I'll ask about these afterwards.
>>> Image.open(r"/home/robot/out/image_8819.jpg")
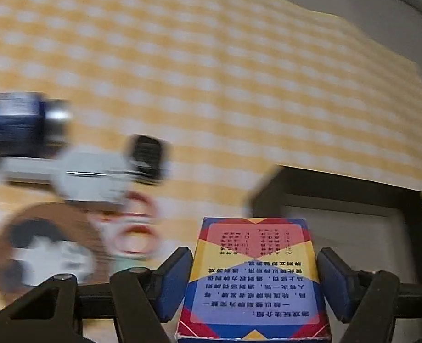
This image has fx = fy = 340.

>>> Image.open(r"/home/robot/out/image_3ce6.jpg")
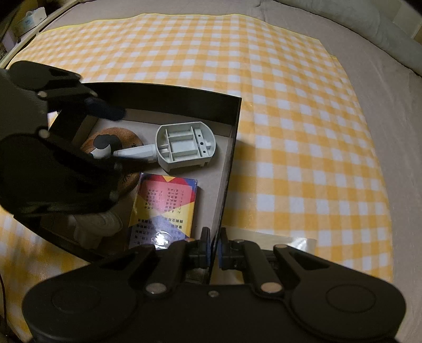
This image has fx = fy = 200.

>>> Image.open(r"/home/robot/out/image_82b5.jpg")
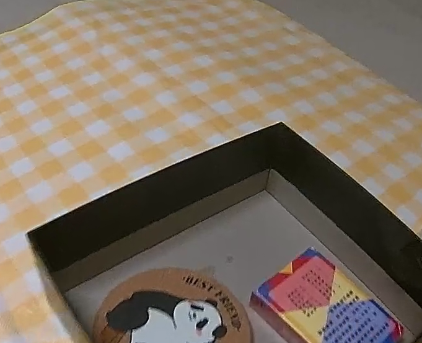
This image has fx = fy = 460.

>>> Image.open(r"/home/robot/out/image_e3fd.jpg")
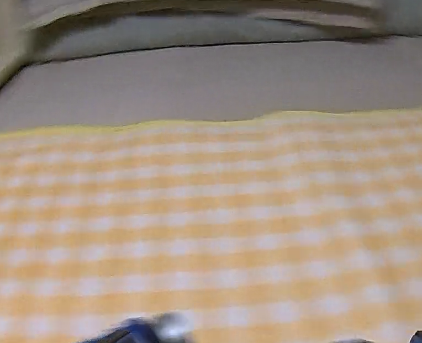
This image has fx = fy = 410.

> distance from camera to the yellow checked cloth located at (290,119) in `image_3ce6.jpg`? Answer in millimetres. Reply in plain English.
I'd estimate 267 mm.
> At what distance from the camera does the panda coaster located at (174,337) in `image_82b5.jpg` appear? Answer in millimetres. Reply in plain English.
The camera is 267 mm from the panda coaster located at (174,337) in `image_82b5.jpg`.
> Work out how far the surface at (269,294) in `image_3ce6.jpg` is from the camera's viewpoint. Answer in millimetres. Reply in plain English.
Estimated at 51 mm.
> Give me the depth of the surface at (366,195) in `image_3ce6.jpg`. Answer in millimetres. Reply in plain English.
The camera is 232 mm from the surface at (366,195) in `image_3ce6.jpg`.
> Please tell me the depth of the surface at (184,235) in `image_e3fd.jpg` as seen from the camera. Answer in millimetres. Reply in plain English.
379 mm, roughly.
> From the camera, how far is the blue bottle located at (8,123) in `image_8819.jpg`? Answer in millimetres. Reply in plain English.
227 mm.
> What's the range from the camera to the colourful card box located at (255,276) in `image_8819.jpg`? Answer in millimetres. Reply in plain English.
I'd estimate 119 mm.
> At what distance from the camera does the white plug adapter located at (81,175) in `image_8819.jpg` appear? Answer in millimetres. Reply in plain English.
264 mm, roughly.
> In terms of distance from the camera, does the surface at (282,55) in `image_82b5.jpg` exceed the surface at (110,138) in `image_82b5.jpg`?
Yes.
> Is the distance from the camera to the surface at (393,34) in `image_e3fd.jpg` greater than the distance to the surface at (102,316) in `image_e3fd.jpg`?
Yes.
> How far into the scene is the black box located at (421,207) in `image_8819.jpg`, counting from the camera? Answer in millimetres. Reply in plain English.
It's roughly 335 mm from the lens.
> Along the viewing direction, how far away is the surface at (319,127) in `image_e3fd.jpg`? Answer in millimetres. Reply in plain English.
514 mm or so.
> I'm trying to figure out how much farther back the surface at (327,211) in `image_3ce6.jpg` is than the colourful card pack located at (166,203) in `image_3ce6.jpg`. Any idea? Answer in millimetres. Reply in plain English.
It's 35 mm deeper.
